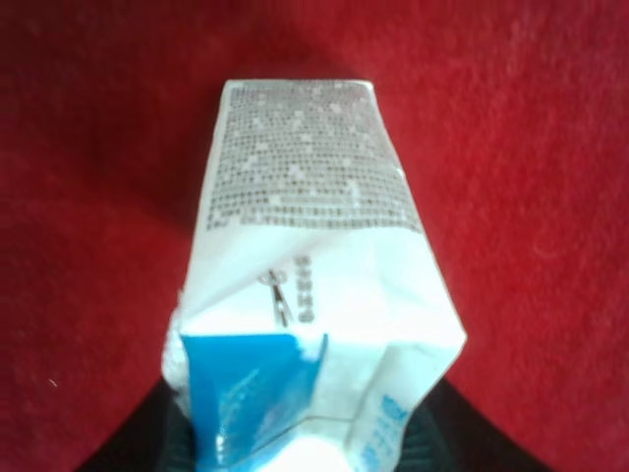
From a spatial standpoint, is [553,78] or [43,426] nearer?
[553,78]

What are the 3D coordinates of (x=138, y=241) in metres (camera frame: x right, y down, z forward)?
(-0.059, -0.002, 0.197)

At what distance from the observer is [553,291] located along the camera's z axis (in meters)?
0.222

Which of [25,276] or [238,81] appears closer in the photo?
[238,81]

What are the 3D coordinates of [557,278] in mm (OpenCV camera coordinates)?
(86, 11, 219)

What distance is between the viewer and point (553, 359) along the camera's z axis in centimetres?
24.1

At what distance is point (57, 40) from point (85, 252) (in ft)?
0.219

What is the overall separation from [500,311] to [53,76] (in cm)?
16.7

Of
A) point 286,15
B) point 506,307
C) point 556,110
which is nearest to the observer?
point 286,15

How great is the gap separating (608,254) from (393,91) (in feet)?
0.332

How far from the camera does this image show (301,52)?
169 millimetres

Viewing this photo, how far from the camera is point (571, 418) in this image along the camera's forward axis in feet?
0.851

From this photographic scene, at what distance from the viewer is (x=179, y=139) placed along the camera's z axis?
17.9 centimetres

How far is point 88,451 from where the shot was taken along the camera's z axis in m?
0.246

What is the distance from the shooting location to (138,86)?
17.0cm

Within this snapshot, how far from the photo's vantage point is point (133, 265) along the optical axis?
0.201 m

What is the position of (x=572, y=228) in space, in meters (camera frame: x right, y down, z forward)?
(0.086, -0.007, 0.208)

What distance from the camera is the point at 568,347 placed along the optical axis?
238 millimetres

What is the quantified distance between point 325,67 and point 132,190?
0.070m

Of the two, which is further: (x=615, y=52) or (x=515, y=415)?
(x=515, y=415)

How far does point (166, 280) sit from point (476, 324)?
11.4 centimetres

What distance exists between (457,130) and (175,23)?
8.7 centimetres

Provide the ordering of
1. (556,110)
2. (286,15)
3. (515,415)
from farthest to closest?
1. (515,415)
2. (556,110)
3. (286,15)
